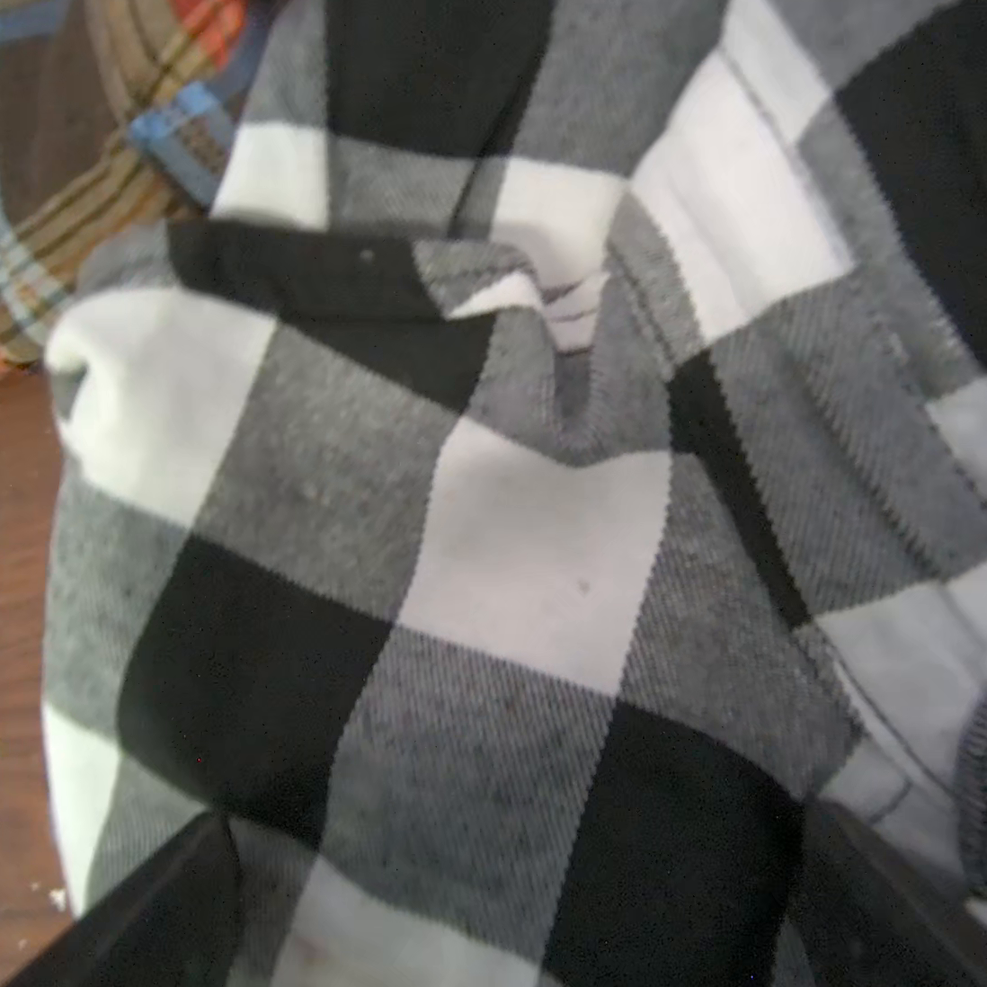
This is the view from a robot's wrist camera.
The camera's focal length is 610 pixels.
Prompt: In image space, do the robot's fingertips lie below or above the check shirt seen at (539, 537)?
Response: below

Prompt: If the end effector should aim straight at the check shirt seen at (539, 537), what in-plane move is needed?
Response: 0.7 cm right / 3.7 cm up

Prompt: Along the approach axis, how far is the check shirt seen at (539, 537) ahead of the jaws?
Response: approximately 2.5 cm

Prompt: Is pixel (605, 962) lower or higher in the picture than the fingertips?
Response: lower

